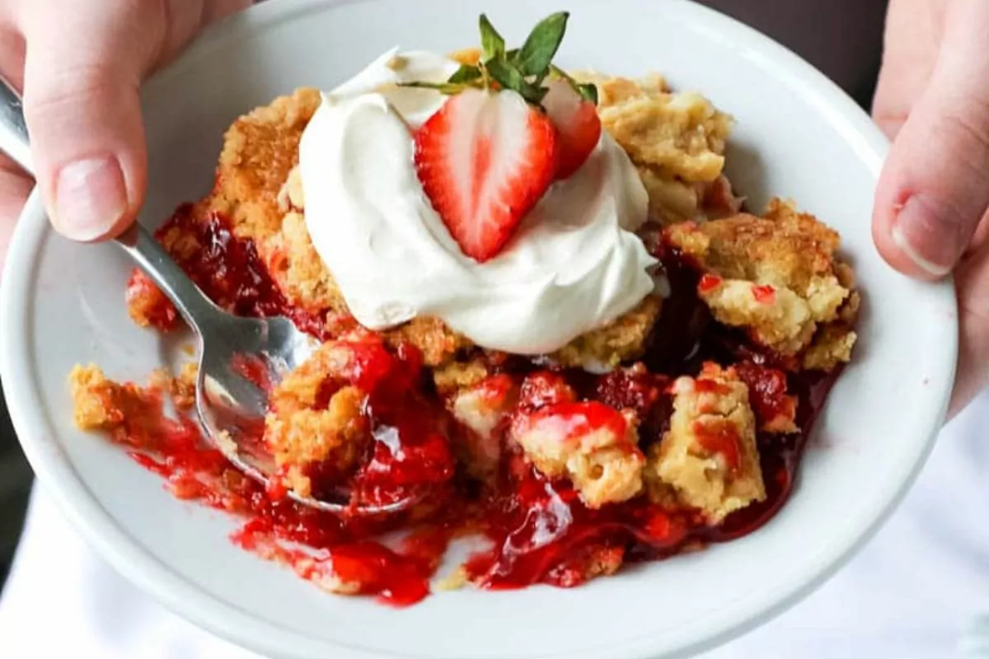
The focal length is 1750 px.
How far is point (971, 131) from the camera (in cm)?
37.7
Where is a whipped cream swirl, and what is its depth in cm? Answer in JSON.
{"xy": [421, 252], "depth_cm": 35.7}
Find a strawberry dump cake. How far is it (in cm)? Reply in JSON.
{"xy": [496, 322], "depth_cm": 35.5}
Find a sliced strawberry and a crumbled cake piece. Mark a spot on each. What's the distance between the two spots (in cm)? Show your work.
Sliced strawberry: pixel (485, 166), depth ≈ 35.9 cm
Crumbled cake piece: pixel (776, 281), depth ≈ 37.3 cm
Difference across the image ≈ 6.6 cm
Depth difference = 37.3 − 35.9 = 1.4 cm
Distance = √(difference across the image² + depth difference²) = √(6.6² + 1.4²) = 6.7 cm
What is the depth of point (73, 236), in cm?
36.6
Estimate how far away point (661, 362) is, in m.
0.37
